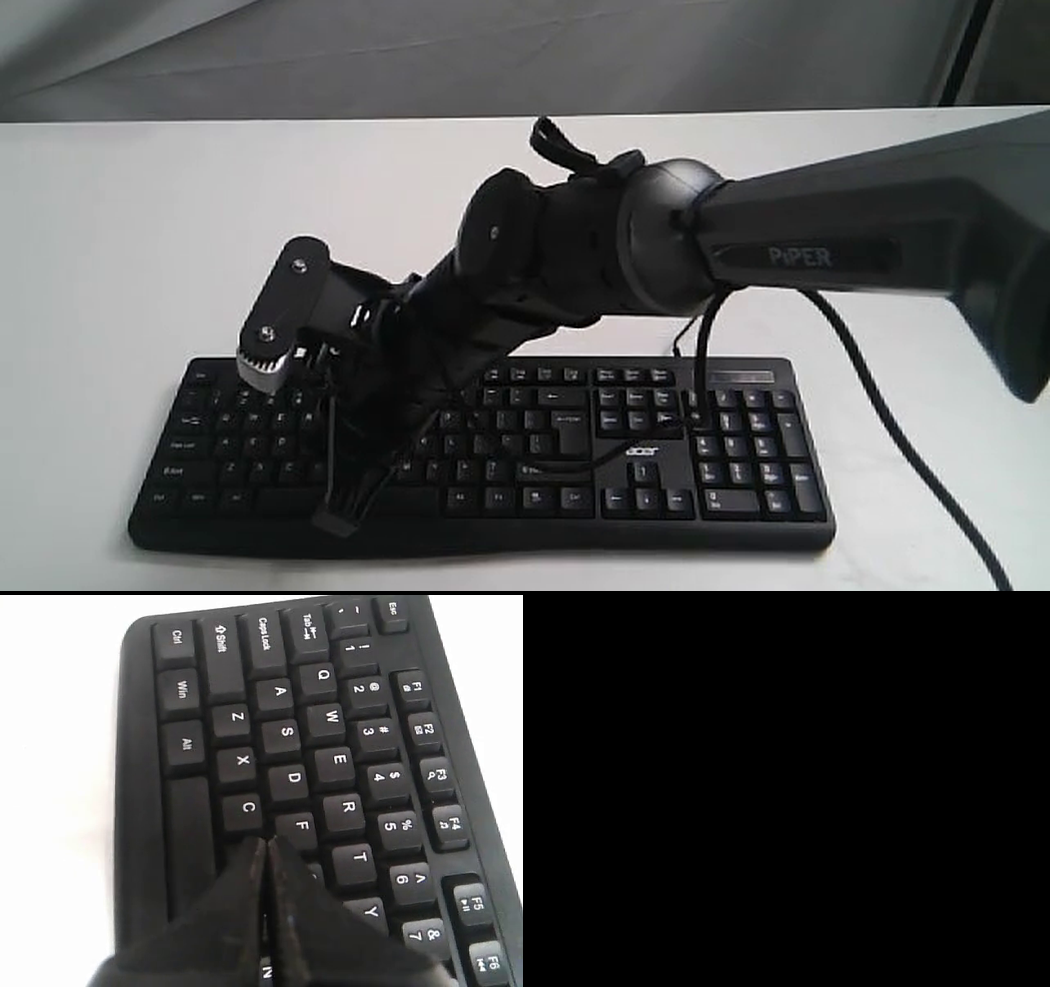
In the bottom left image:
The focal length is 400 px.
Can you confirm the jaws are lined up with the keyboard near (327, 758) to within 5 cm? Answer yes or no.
yes
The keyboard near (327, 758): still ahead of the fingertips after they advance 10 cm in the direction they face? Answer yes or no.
no
